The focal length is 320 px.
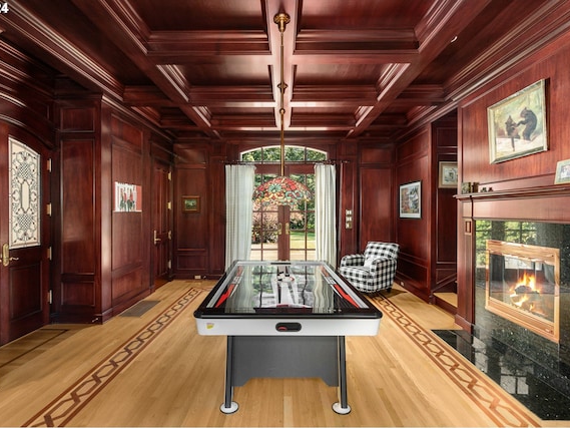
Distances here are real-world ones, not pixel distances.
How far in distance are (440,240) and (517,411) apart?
3004 mm

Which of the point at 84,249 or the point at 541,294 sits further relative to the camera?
the point at 84,249

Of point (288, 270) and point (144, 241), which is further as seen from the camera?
point (144, 241)

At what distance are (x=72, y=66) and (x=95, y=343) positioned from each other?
9.51 ft

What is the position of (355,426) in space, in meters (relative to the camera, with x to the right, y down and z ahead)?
(0.46, 1.40, 2.12)

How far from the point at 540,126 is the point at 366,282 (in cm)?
323

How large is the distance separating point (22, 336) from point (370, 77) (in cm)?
498

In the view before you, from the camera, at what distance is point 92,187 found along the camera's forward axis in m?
4.00

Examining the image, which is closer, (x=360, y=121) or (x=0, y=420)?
(x=0, y=420)

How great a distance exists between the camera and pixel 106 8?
2330 mm

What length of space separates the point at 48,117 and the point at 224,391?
378cm

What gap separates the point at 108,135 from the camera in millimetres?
4181

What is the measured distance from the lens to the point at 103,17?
2415mm

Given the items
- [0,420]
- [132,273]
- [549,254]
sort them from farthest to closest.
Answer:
[132,273], [549,254], [0,420]

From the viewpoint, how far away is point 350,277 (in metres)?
5.37

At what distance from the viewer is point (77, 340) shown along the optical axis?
11.5ft

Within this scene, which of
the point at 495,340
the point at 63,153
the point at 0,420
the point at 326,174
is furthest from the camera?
the point at 326,174

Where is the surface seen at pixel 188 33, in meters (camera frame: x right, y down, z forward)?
(-0.86, -1.61, 2.86)

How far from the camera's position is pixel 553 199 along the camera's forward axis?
255 cm

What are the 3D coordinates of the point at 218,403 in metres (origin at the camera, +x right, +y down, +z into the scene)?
(-0.49, 1.40, 2.37)

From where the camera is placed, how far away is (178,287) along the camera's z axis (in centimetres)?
593

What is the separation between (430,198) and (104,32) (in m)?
4.59

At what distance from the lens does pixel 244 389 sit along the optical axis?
2.56m
